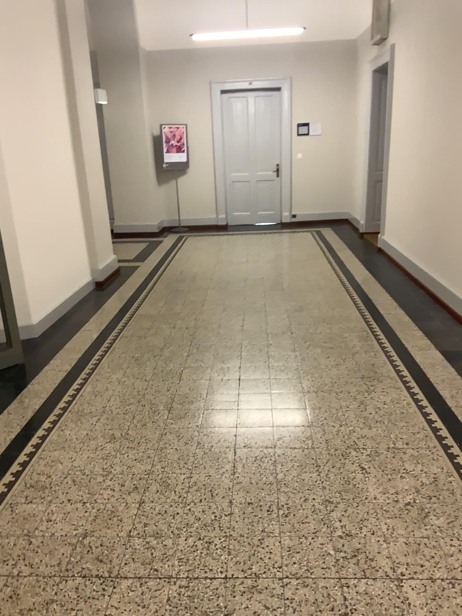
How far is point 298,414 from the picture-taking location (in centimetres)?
289

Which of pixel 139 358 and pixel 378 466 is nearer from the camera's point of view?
pixel 378 466

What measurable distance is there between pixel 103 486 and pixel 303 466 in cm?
93

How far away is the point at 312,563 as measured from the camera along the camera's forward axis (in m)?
1.86

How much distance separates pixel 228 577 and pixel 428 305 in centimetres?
342

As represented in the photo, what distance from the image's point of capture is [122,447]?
8.67ft

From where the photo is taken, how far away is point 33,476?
2430 mm

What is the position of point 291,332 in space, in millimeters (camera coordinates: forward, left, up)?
(4105, -492, -248)

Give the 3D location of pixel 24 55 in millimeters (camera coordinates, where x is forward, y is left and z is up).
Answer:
(4133, 1668, 1991)

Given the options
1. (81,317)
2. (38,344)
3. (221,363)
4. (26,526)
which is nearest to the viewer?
(26,526)

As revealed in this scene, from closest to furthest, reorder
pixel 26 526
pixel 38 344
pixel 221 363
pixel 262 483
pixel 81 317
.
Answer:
pixel 26 526, pixel 262 483, pixel 221 363, pixel 38 344, pixel 81 317

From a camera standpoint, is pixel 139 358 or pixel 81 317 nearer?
pixel 139 358

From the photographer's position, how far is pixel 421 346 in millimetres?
3686

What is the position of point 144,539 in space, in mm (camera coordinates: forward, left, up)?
(2014, 338, -938)

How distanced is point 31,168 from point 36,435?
2.45 meters

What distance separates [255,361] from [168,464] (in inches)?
49.9

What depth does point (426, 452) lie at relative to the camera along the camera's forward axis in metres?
2.47

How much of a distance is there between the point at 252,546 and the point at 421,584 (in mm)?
605

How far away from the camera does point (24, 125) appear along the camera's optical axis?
13.6 ft

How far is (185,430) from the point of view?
109 inches

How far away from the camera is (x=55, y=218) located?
188 inches

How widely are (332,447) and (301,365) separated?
99 cm

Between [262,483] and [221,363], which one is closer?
[262,483]
